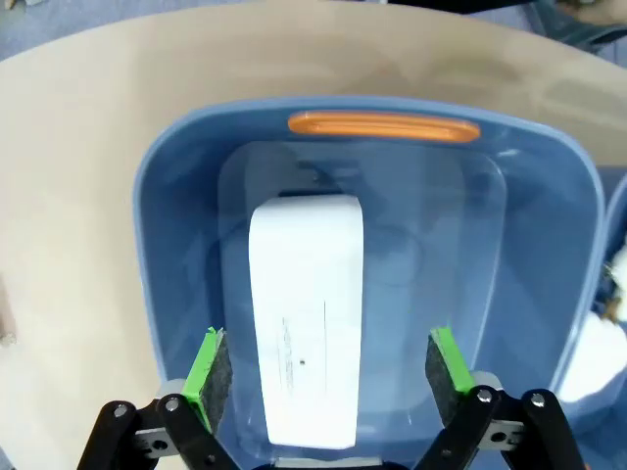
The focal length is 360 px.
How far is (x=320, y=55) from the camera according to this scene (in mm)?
197

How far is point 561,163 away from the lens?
0.129 meters

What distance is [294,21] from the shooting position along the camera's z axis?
0.192 m

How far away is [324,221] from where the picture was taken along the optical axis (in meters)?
0.142

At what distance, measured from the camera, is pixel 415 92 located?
0.660 feet

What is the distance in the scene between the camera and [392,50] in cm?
19.5

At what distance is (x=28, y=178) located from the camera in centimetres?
22.0

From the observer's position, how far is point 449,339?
124mm

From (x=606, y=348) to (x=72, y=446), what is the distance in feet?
1.731

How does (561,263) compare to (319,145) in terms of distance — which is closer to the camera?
(561,263)

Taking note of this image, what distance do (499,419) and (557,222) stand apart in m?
0.115

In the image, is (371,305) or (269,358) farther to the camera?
(371,305)

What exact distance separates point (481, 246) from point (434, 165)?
6.2 cm

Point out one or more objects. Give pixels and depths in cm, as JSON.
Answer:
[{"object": "clock", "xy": [303, 362], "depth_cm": 15.3}]

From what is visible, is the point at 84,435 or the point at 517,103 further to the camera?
the point at 84,435

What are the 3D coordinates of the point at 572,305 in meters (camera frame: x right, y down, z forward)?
(0.125, 0.032, 0.137)

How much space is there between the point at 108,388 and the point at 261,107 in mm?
290

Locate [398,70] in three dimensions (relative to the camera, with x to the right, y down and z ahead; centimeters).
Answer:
(5.2, -10.4, 19.8)
